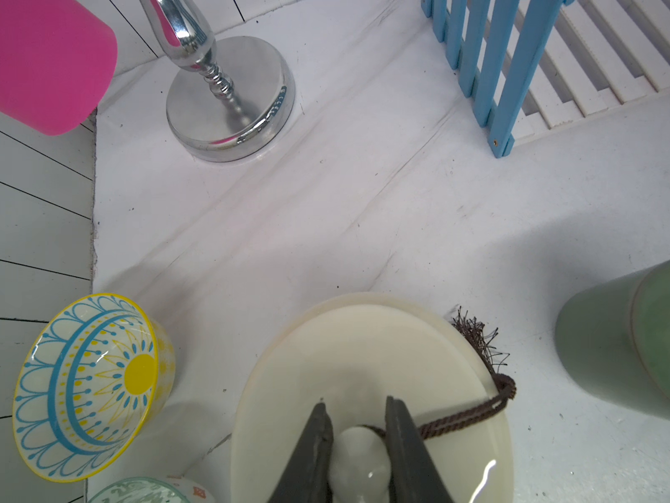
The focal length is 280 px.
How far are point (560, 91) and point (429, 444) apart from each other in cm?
31.2

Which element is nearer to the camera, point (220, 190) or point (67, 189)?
point (220, 190)

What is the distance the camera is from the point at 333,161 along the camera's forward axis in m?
0.28

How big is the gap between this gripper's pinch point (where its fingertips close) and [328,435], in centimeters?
1.4

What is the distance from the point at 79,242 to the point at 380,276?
12.86 inches

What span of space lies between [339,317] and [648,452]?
236mm

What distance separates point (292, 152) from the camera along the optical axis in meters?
0.30

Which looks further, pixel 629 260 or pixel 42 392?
pixel 42 392

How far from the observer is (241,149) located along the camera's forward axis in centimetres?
30.0

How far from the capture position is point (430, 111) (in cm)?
27.7

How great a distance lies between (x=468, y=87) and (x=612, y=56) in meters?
0.13

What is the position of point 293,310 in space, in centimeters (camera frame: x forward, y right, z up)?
(25.2, -3.6, -5.0)

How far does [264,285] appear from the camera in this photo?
0.866 ft

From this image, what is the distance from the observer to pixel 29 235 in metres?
0.33

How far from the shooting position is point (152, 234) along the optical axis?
1.003 ft

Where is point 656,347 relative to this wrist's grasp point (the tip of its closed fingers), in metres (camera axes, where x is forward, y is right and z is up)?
(0.030, 0.148, 0.008)

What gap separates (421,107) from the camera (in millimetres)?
280

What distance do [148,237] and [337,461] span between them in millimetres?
307

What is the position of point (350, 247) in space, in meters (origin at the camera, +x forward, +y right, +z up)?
(0.257, 0.015, 0.003)

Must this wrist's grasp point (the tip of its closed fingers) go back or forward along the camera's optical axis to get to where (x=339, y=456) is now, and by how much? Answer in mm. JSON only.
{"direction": "back", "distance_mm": 18}

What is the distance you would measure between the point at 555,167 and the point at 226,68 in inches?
13.60

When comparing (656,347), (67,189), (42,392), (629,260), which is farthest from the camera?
(67,189)

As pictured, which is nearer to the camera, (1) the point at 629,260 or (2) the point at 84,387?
(1) the point at 629,260

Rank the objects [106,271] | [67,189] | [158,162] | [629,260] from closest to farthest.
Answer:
[629,260] < [106,271] < [158,162] < [67,189]

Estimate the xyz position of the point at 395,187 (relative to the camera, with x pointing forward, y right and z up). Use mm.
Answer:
(263, 59, 56)

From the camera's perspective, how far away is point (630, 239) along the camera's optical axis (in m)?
0.21

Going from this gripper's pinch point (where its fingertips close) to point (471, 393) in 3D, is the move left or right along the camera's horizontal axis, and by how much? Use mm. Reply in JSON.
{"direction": "right", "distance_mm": 46}
